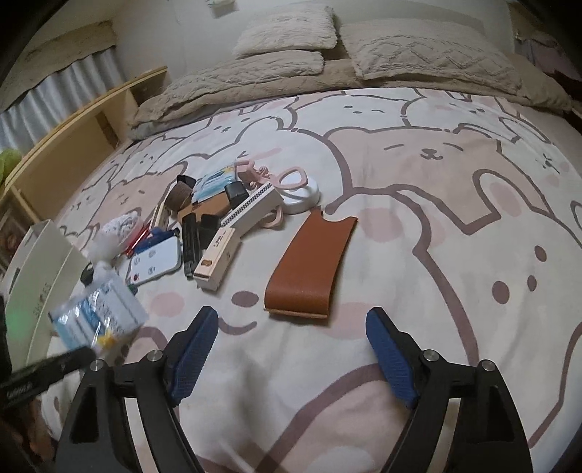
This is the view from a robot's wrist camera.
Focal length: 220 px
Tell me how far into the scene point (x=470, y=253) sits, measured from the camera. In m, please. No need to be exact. 0.15
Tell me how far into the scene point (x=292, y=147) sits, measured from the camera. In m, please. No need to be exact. 0.33
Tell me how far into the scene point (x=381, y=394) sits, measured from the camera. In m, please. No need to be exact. 0.11
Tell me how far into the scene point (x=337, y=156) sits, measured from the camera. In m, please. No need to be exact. 0.29
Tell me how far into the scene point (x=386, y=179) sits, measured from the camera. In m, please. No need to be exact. 0.23
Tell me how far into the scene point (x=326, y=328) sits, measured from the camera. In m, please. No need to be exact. 0.15
